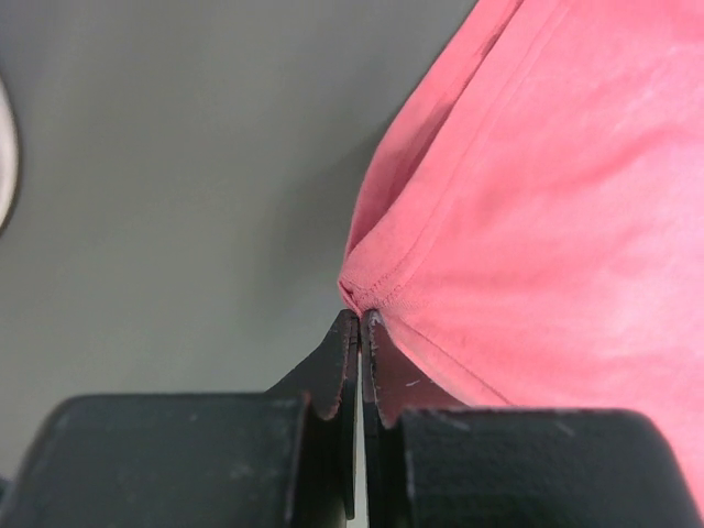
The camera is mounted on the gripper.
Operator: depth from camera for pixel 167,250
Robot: 207 mm
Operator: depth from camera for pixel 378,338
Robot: 114 mm
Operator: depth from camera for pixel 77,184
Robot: 200 mm
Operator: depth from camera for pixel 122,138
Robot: 199 mm
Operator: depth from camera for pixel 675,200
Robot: 208 mm
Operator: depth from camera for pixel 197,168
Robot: 203 mm
